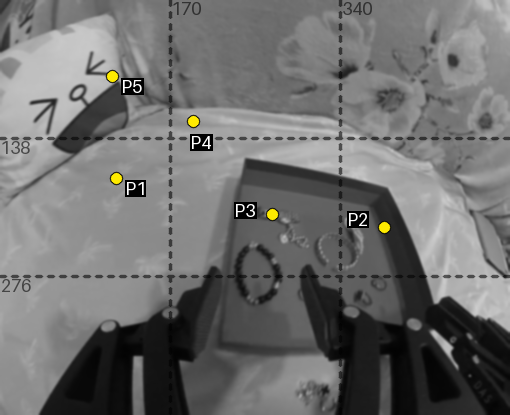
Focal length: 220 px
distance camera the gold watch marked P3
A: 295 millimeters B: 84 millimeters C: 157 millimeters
A
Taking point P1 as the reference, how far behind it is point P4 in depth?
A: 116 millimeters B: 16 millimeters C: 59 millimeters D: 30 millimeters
A
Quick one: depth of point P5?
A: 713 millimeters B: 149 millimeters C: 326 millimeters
C
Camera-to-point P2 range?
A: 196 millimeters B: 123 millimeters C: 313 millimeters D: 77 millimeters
C
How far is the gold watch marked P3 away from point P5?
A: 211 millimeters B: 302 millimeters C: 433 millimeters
C
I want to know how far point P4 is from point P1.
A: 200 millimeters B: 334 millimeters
A
